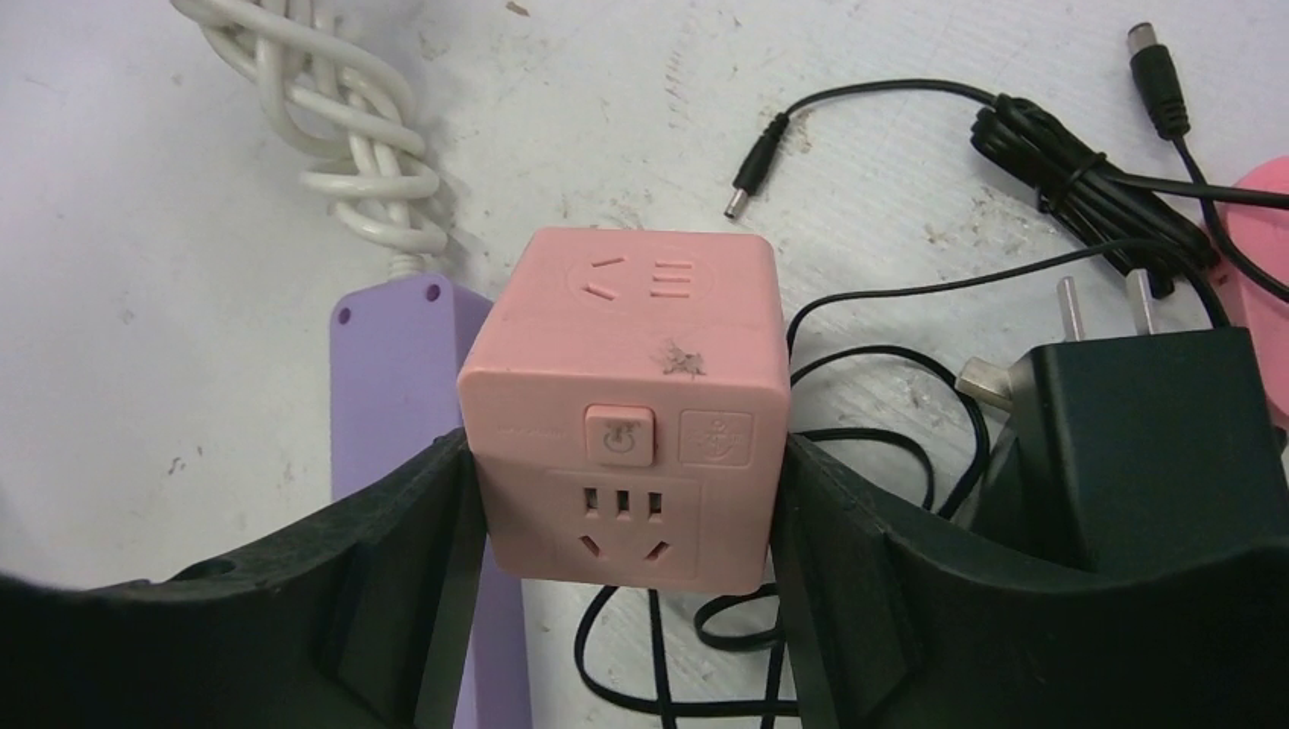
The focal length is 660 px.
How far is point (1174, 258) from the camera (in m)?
0.16
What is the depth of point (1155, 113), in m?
0.17
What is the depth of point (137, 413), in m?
0.29
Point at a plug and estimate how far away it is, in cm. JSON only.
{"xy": [1134, 482], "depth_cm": 11.4}
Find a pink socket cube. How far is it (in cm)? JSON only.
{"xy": [623, 380], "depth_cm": 11.2}
